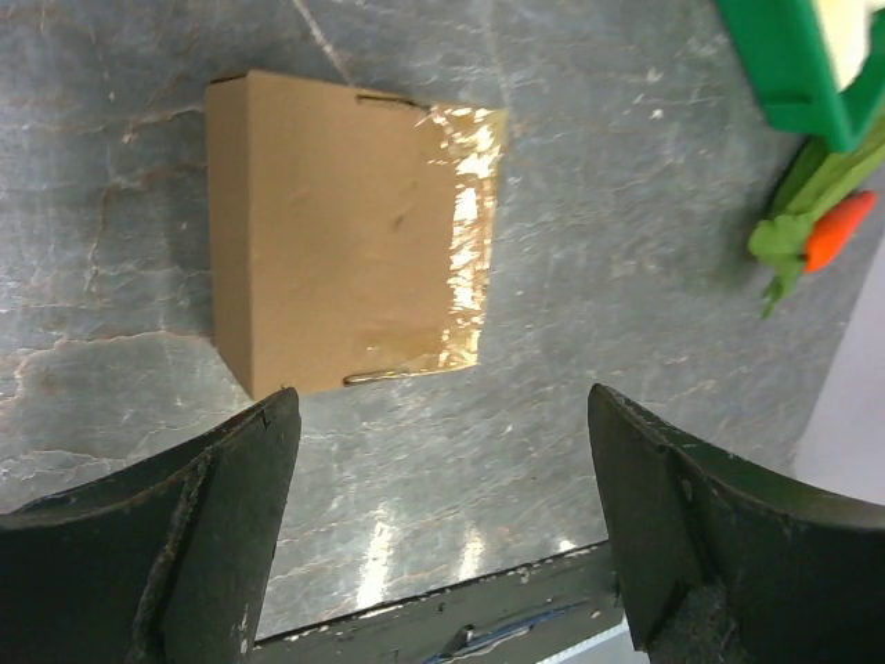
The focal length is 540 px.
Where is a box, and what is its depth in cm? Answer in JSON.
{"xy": [351, 197], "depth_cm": 19.2}
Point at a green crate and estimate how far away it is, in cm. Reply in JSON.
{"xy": [776, 33], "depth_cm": 34.5}
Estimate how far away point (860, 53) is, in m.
0.368
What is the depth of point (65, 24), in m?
0.181
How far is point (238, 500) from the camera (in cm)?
10.5
